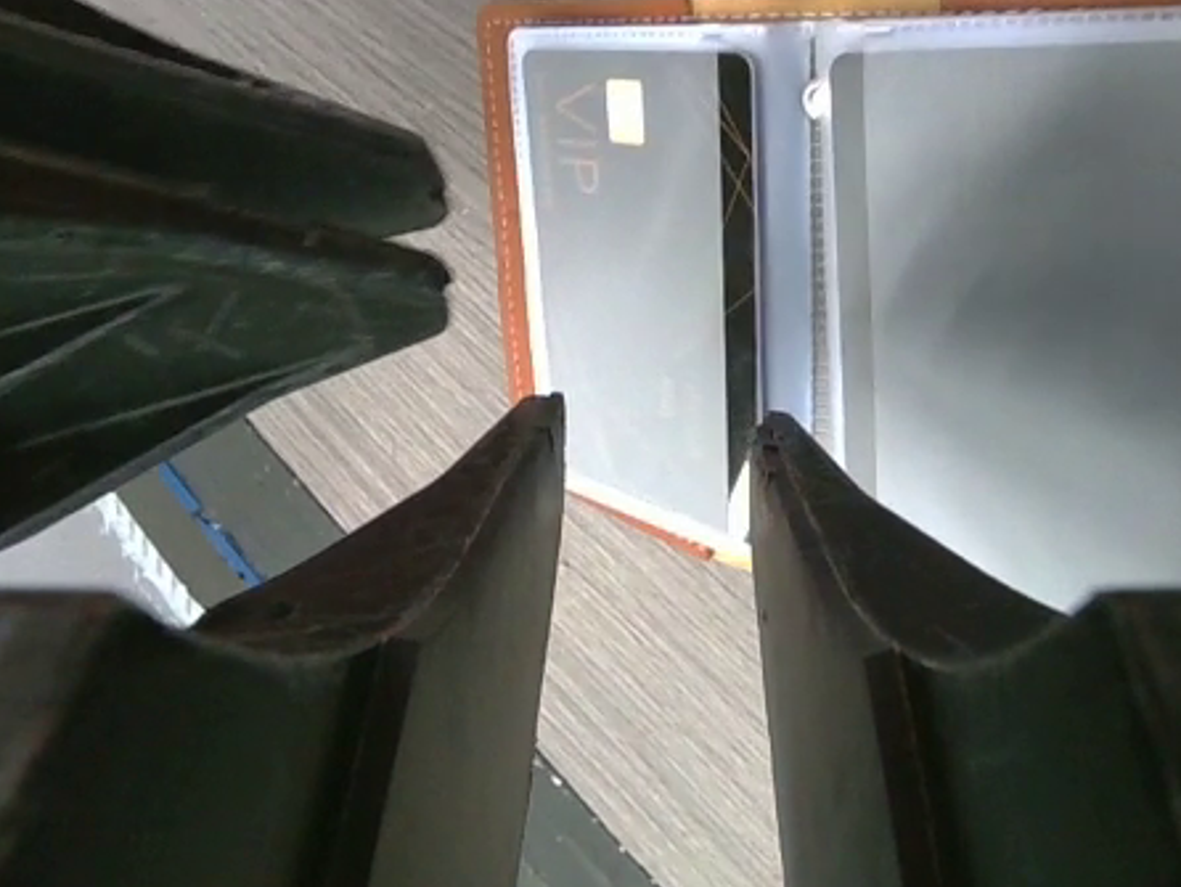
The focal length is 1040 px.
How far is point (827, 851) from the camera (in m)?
0.076
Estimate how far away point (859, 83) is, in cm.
15.3
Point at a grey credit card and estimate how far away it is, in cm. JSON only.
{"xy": [642, 136], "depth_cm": 17.7}
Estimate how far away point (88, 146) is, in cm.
14.2
